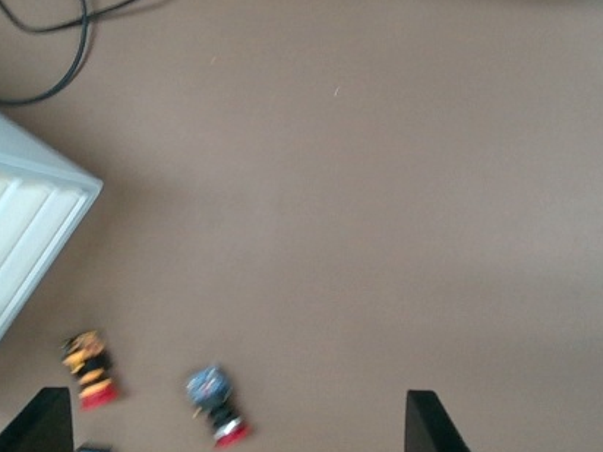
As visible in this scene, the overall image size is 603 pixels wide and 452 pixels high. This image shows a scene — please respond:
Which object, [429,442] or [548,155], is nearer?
[429,442]

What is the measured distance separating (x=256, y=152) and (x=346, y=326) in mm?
206

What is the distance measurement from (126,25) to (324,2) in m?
0.220

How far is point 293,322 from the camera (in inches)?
23.60

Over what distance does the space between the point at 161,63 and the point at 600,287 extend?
516mm

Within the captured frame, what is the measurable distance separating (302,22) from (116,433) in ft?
1.595

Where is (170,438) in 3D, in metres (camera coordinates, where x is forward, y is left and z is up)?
(0.602, 0.140, -0.225)

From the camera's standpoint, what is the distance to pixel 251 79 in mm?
607

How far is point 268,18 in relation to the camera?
0.608 meters

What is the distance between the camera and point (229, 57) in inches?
23.97

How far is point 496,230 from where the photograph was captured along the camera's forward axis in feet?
1.946

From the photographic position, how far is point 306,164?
60.3cm

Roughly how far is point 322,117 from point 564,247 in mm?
281

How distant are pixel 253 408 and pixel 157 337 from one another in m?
0.127

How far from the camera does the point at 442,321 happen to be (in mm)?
593

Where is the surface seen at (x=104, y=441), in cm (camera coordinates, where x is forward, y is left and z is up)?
(60.6, 21.2, -23.2)

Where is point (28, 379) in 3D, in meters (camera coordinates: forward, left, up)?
(0.611, 0.300, -0.169)

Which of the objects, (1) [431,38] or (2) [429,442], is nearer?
(2) [429,442]

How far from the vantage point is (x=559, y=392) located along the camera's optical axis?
1.926 feet

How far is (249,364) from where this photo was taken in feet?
1.970
